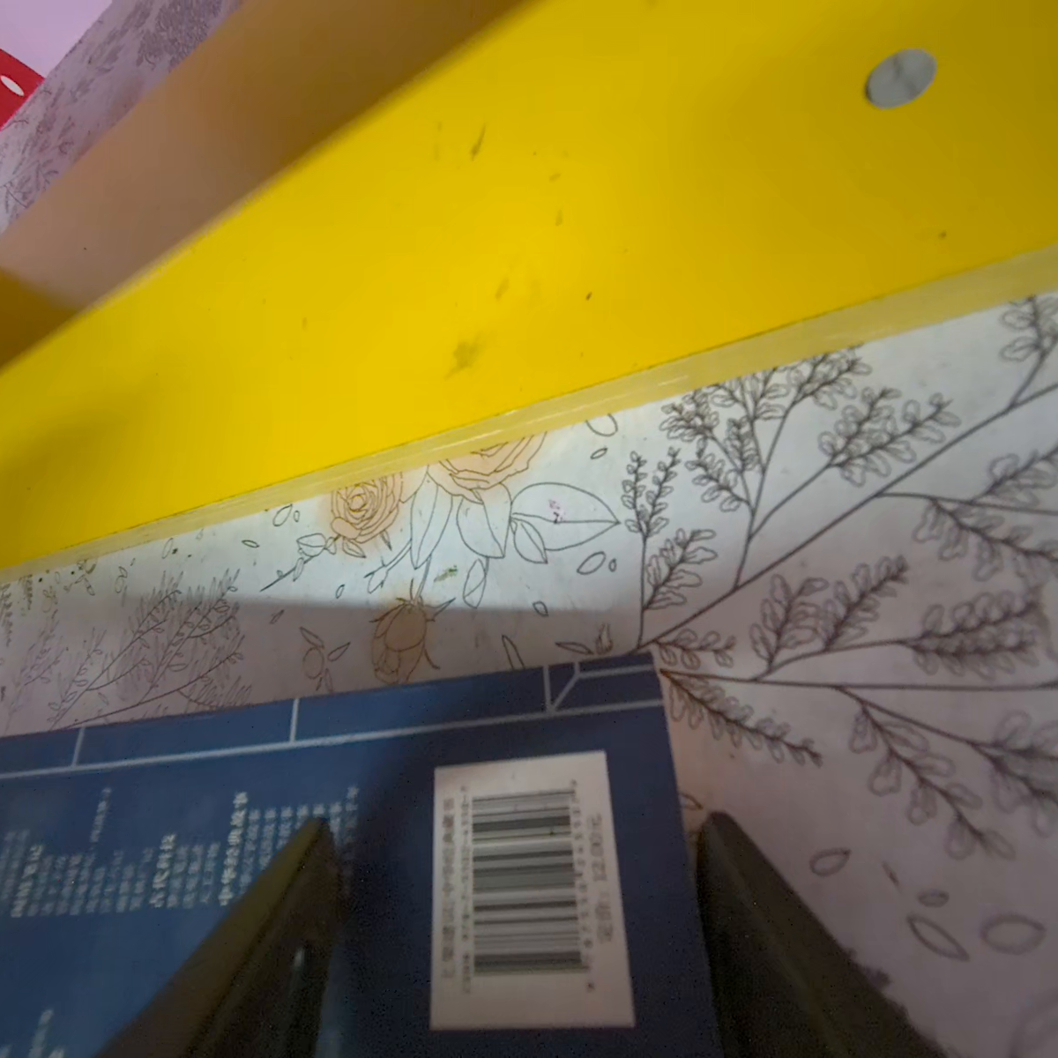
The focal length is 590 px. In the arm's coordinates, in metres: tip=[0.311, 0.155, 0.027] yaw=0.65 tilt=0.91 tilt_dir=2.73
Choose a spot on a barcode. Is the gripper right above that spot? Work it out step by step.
Barcode: at (527, 880)
Where the gripper would land: (509, 855)
Offset right in the picture ≈ 0.004 m
Offset up in the picture ≈ -0.003 m
Picture right, in the arm's axes = (cos(yaw), sin(yaw)) = (cos(0.65), sin(0.65)) = (0.796, 0.605)
Picture up, in the arm's axes = (-sin(yaw), cos(yaw)) = (-0.605, 0.796)
Move = offset right × picture right + offset up × picture up = 0.004 × (0.796, 0.605) + (-0.003) × (-0.605, 0.796) = (0.005, 0.000) m
Goal = tip + move = (0.311, 0.155) + (0.005, 0.000) = (0.316, 0.155) m
Length of the move = √(0.005² + 0.000²) = 0.005 m
Lined up (within 0.02 m)? 0.005 < 0.02, so yes
